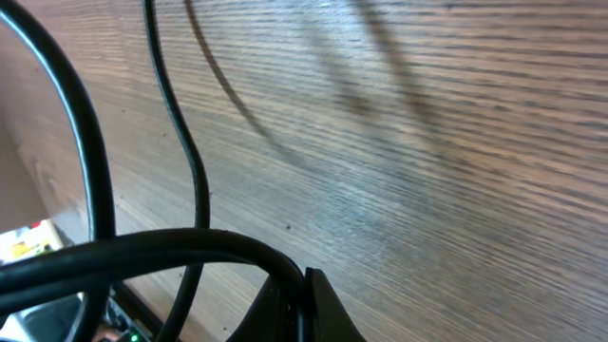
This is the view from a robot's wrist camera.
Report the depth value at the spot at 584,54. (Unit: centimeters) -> 7.3 cm.
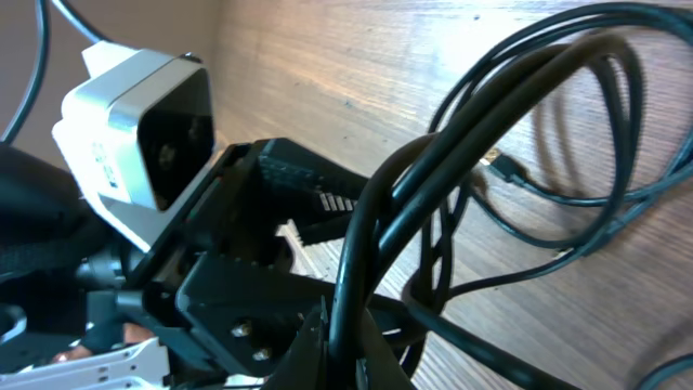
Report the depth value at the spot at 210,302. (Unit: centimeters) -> 11.9 cm.
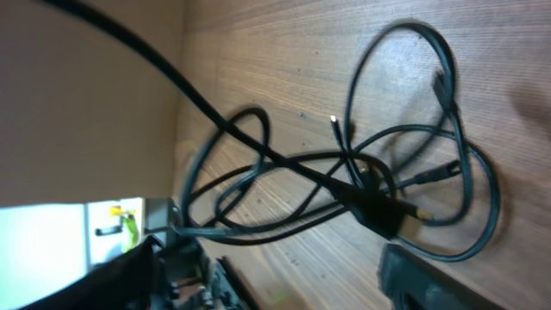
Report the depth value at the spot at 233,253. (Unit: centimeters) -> 57.2 cm.
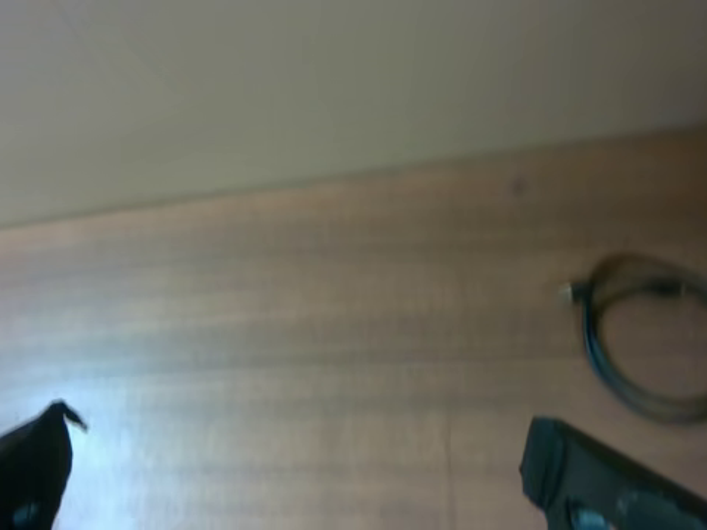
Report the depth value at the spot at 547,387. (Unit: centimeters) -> 45.5 cm.
